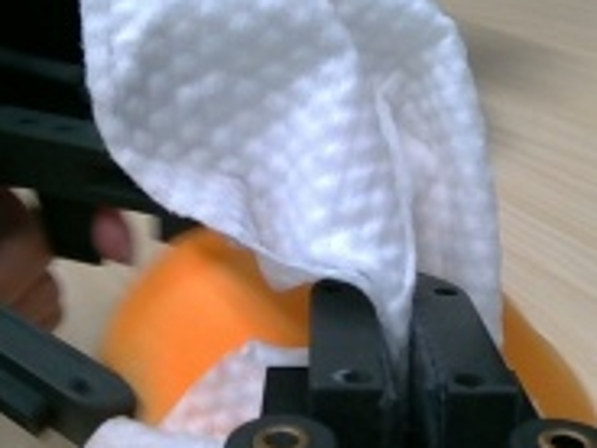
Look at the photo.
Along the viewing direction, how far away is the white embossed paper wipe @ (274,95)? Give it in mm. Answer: Approximately 100 millimetres.
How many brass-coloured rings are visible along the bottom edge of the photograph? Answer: Two brass-coloured rings are visible along the bottom edge.
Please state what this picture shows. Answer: The picture shows a black gripper holding a white, dimpled sheet in front of a rounded orange object.
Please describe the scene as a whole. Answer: A white sheet with a dimpled texture is pinched between the black jaws of a gripper, and more white textured material appears near the bottom of the view. Behind it is a smooth, rounded orange object on a pale surface with a wood-like grain. At the left are other black mechanical parts and part of a person's hand.
